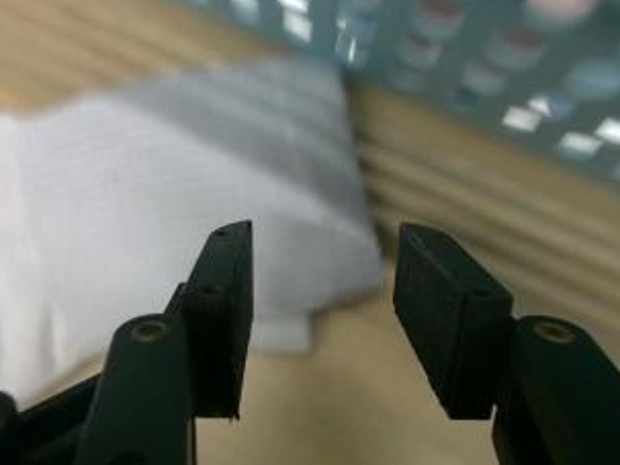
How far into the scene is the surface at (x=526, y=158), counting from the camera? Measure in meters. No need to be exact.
0.13 meters

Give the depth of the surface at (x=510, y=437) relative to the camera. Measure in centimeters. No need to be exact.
7 centimeters

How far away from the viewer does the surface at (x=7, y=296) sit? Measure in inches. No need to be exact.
5 inches

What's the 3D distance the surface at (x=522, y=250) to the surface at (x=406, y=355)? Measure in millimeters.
46 millimeters

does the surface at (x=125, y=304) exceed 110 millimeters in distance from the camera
yes

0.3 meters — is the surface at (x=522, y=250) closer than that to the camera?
yes

